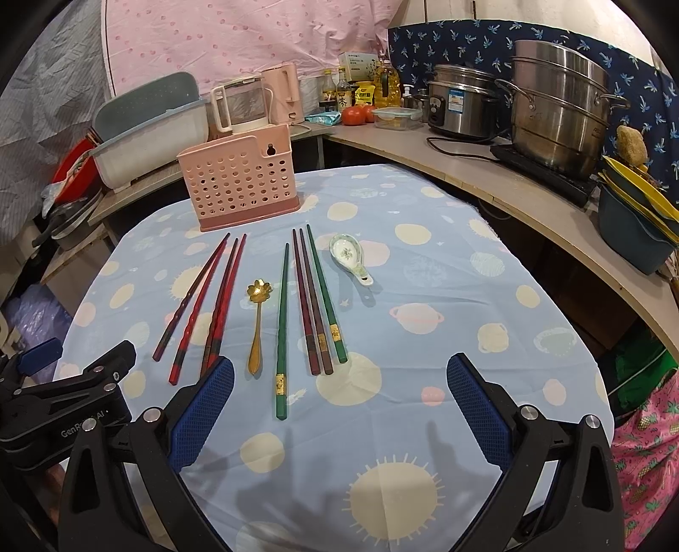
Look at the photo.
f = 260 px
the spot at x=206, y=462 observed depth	15 centimeters.
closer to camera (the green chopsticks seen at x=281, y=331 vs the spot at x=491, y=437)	The spot at x=491, y=437.
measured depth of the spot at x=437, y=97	64 centimeters.
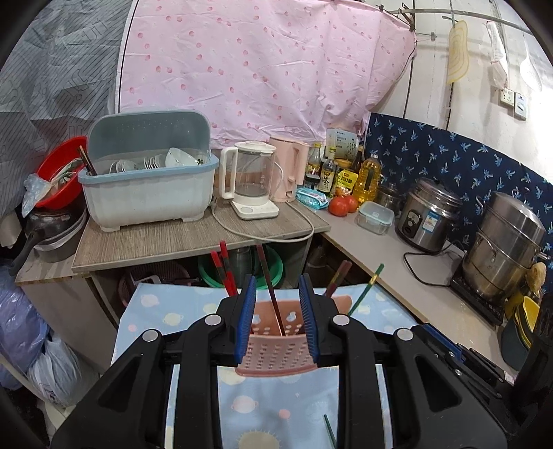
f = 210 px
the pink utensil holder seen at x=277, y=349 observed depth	26 centimeters.
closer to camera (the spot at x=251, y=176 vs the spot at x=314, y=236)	The spot at x=251, y=176.
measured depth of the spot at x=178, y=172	47 centimeters.
